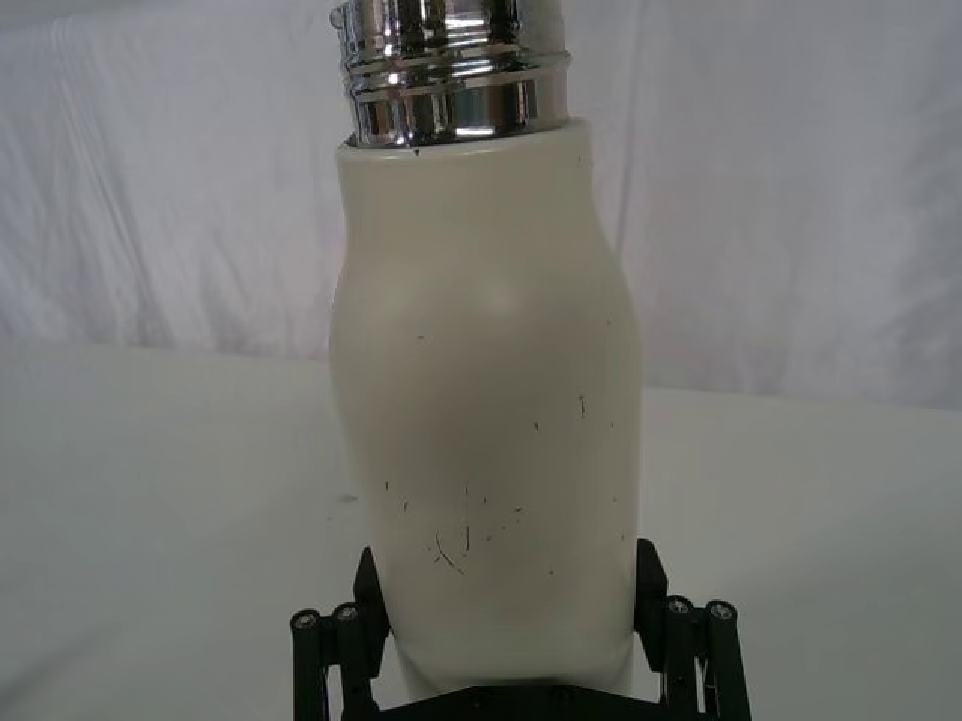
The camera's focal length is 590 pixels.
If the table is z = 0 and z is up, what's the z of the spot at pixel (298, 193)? approx. 143 mm
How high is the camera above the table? approx. 215 mm
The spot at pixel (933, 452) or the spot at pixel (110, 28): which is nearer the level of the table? the spot at pixel (933, 452)
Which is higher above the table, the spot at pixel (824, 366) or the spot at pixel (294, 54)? the spot at pixel (294, 54)
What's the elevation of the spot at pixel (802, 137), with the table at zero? approx. 163 mm
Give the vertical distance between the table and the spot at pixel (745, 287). approx. 60 mm
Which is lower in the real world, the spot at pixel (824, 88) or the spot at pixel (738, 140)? the spot at pixel (738, 140)
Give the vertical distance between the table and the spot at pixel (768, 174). approx. 140 mm
